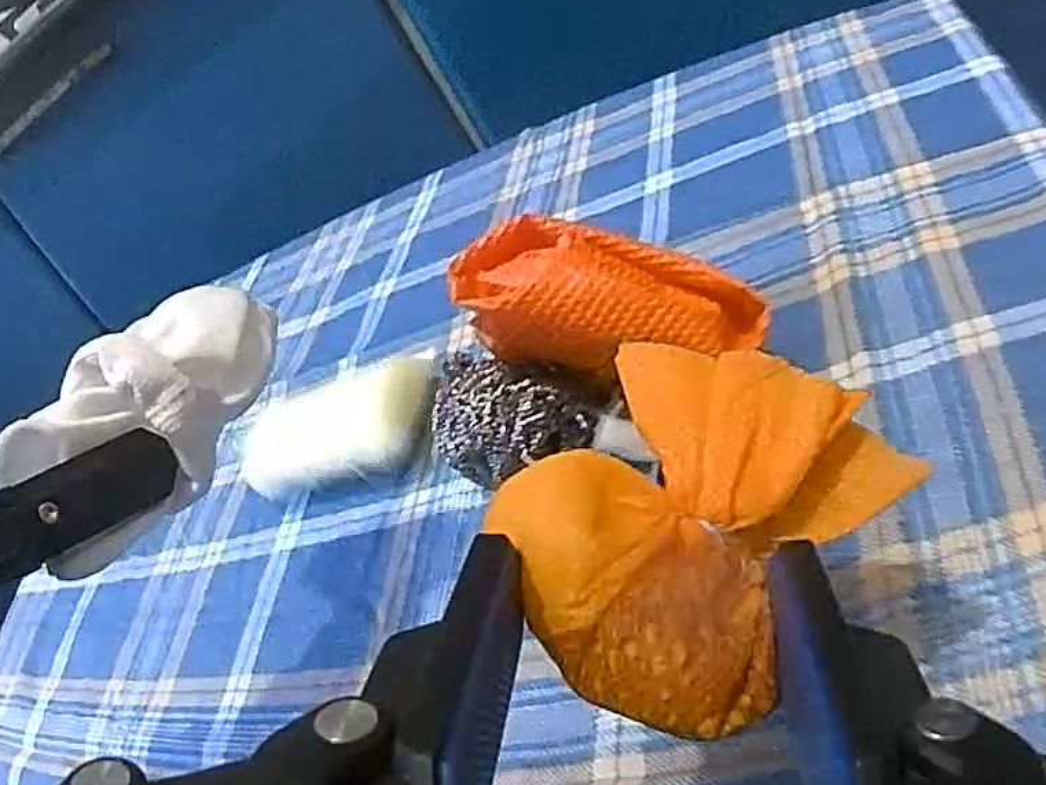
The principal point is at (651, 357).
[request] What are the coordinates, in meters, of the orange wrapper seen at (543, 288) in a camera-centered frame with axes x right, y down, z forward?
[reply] (-0.026, -0.015, 0.218)
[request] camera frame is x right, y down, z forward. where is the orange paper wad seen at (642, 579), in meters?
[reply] (0.000, 0.032, 0.112)
